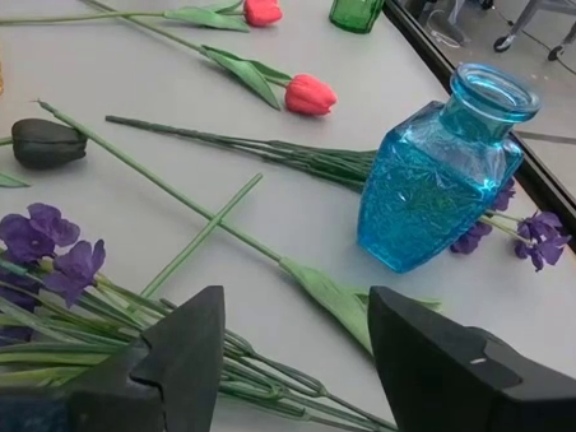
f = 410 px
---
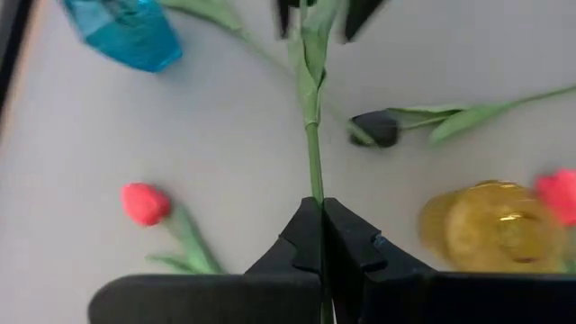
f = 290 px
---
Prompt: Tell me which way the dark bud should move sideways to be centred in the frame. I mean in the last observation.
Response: Left

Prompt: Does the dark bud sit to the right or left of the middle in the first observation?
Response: Left

